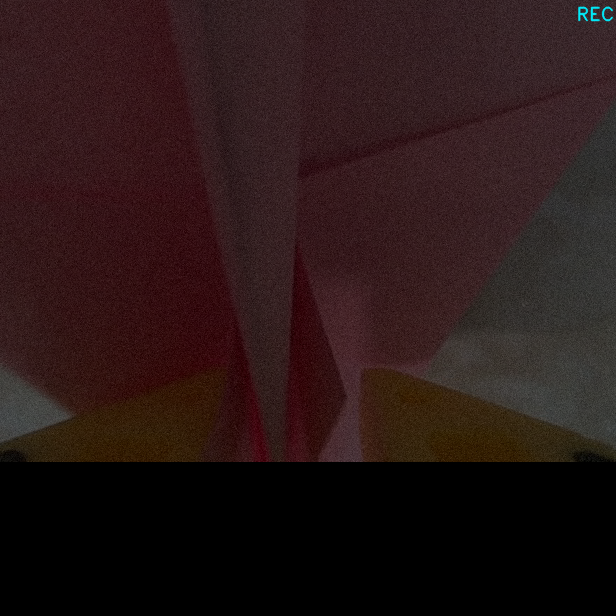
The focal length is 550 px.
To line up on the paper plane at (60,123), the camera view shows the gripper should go up.
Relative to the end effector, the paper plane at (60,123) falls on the left.
